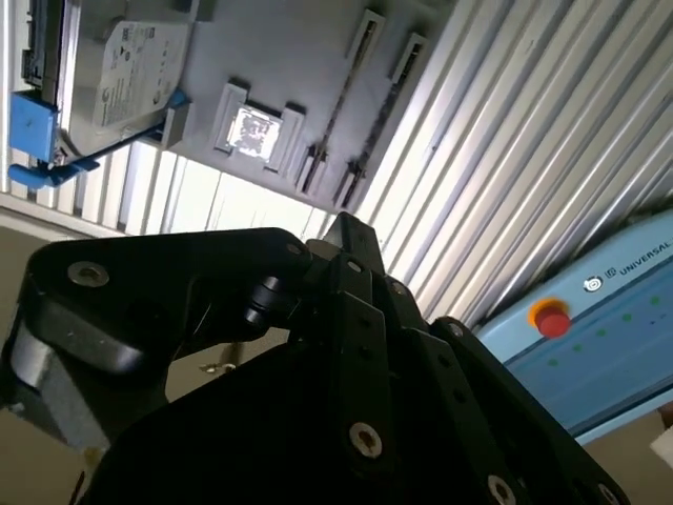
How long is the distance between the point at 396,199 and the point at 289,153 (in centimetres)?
10.6

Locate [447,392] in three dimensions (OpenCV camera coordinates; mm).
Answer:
(22, 27, 80)

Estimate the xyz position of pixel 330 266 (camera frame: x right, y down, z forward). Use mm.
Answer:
(-1, 4, 112)

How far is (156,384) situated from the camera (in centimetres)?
7.1

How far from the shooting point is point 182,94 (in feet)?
1.062

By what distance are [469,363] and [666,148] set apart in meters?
0.376

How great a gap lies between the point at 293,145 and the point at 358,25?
10.0 centimetres

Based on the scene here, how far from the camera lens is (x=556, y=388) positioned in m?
0.455

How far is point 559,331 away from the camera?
38.6cm

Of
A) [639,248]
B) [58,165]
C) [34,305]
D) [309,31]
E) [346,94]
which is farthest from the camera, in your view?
[639,248]

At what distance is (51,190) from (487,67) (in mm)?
391

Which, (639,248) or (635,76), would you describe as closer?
(635,76)

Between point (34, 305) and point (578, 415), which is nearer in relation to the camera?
point (34, 305)

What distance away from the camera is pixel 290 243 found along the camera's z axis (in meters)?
0.112

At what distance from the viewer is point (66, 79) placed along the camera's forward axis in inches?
7.41

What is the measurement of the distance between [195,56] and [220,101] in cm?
3.7

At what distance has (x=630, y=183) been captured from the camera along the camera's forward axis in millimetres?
372

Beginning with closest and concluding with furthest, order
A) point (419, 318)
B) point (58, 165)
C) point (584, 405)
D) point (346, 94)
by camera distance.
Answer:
point (419, 318) → point (58, 165) → point (346, 94) → point (584, 405)

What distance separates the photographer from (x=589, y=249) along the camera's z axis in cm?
40.6

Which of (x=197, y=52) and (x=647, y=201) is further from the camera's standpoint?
(x=647, y=201)

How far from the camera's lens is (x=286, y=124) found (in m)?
0.330

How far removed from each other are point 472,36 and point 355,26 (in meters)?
0.090

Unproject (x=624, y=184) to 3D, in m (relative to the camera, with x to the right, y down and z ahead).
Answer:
(0.261, -0.061, 0.373)
